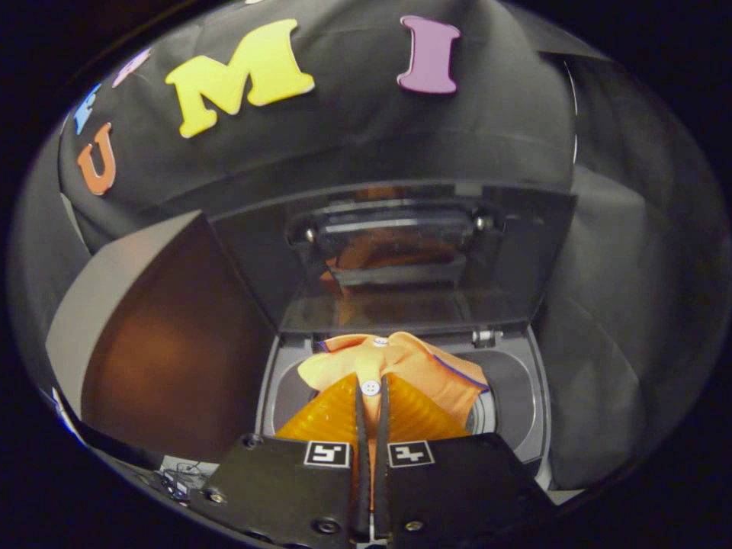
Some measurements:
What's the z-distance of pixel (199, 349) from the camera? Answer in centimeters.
23.4cm

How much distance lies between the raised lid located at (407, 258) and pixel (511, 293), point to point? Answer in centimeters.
13.8cm

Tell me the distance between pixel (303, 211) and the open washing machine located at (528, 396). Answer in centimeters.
35.9cm

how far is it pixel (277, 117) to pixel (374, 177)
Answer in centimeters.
30.4cm

